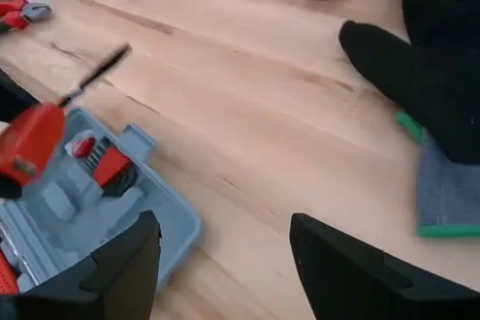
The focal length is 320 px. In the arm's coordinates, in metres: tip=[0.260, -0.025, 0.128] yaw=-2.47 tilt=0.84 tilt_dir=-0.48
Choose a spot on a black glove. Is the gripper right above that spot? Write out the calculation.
Black glove: at (445, 87)
Where the gripper would land: (293, 267)
Error right in the image ≈ 0.109 m
Error up in the image ≈ 0.103 m
Image right, in the arm's axes = (cos(yaw), sin(yaw)) = (cos(-2.47), sin(-2.47)) = (-0.783, -0.622)
Image up, in the arm's axes = (-sin(yaw), cos(yaw)) = (0.622, -0.783)
Move = error right × image right + error up × image up = 0.109 × (-0.783, -0.622) + 0.103 × (0.622, -0.783) = (-0.021, -0.148) m
Goal = tip + move = (0.260, -0.025) + (-0.021, -0.148) = (0.239, -0.173) m
Length of the move = √((-0.021)² + (-0.148)²) = 0.149 m
Lined up (within 0.02 m)? 0.149 ≥ 0.02, so no
